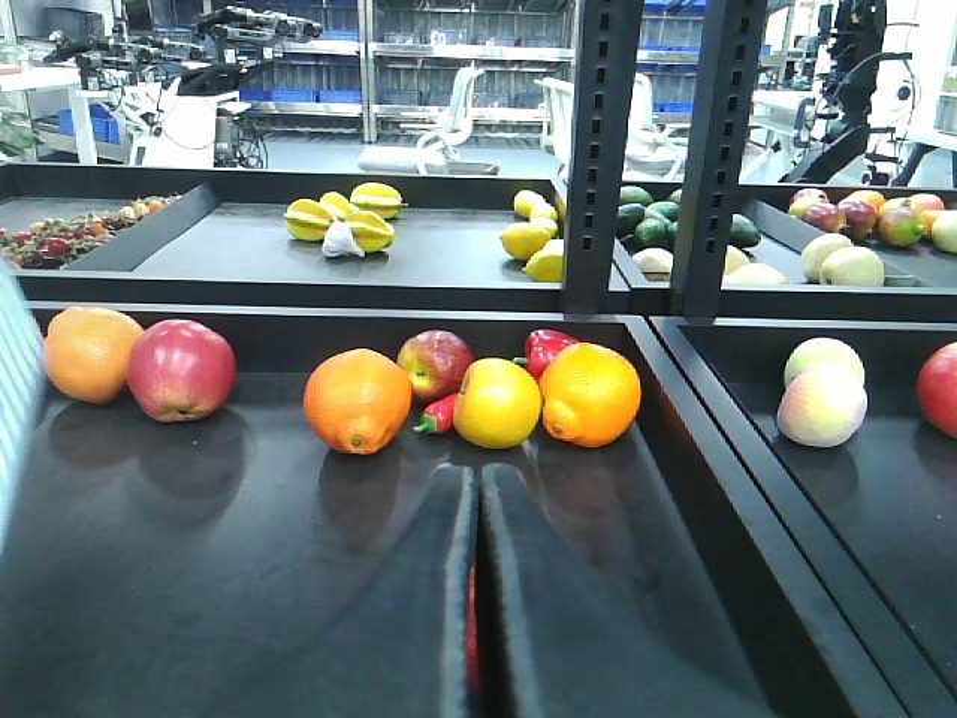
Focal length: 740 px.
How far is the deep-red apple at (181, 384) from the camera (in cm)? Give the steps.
Physical span ~ 9.4 cm
Edge pixels: (181, 320), (181, 421)
Span in the image = 421 - 320 = 101 px
Depth = focal length * physical span / span in the image = 740 * 9.4 / 101 = 68.9 cm
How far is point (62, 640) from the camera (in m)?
0.458
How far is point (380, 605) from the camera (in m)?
0.077
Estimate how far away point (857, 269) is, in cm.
104.6
